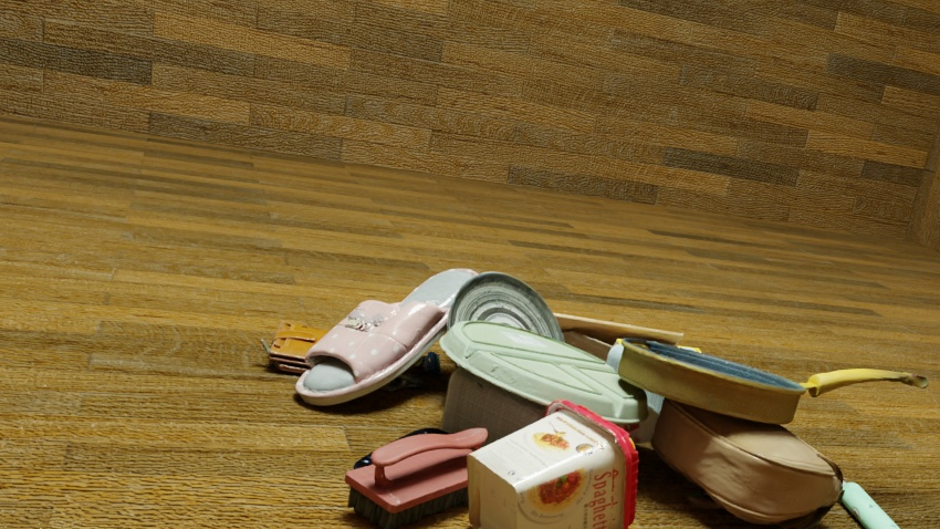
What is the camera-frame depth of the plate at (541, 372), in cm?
105.3
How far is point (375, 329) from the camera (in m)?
1.138
